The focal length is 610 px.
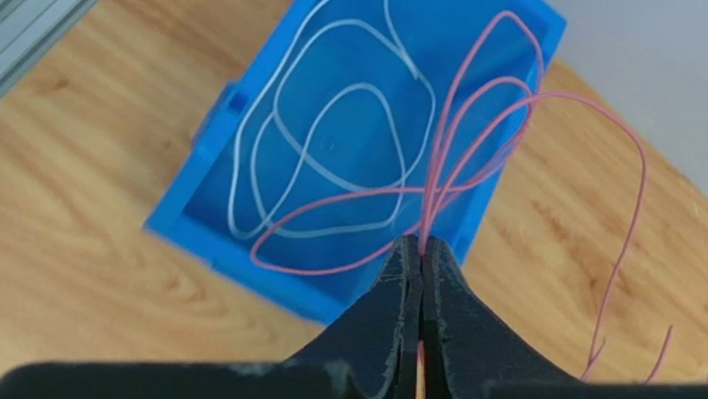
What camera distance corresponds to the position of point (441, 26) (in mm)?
437

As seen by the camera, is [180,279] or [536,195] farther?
[536,195]

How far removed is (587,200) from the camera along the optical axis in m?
0.515

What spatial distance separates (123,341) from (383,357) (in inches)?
13.07

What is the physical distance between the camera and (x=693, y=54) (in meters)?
0.437

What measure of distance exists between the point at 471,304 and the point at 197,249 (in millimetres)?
263

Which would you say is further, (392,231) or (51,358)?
(392,231)

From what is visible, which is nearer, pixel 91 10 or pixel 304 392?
pixel 304 392

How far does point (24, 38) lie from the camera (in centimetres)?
40.2

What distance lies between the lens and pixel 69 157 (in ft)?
1.243

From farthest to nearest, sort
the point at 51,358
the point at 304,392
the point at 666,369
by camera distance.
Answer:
1. the point at 666,369
2. the point at 51,358
3. the point at 304,392

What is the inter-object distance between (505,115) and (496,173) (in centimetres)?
3.9

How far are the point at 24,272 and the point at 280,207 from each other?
0.486 feet

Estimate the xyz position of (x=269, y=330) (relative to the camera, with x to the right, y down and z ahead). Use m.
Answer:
(-0.053, 0.084, 0.406)

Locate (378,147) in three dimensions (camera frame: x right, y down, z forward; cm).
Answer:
(1.9, -3.8, 44.6)

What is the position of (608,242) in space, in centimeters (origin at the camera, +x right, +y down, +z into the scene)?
(22.5, 3.8, 51.8)

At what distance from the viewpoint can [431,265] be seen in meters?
0.123

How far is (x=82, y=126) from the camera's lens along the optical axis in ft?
1.258

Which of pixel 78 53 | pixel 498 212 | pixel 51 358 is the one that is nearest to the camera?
pixel 51 358

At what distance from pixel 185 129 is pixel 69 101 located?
6.7 centimetres

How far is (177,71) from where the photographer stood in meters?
0.407

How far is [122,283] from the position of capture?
1.245ft

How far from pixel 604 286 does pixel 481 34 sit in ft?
0.812
